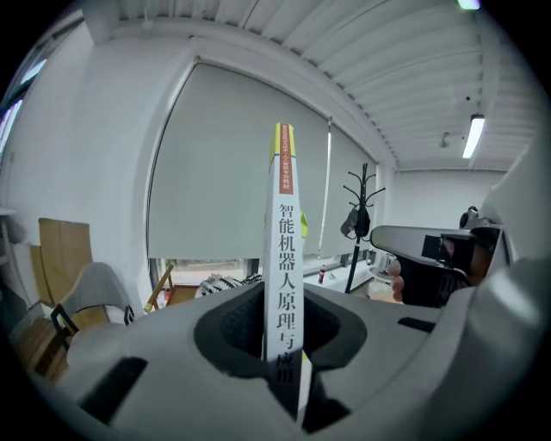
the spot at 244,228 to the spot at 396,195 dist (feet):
12.9
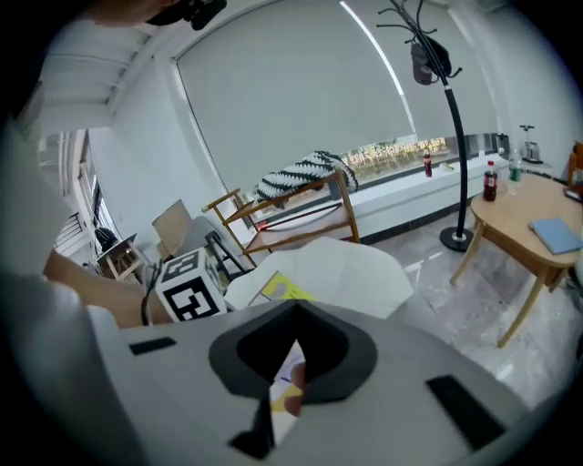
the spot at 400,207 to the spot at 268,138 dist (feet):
3.9
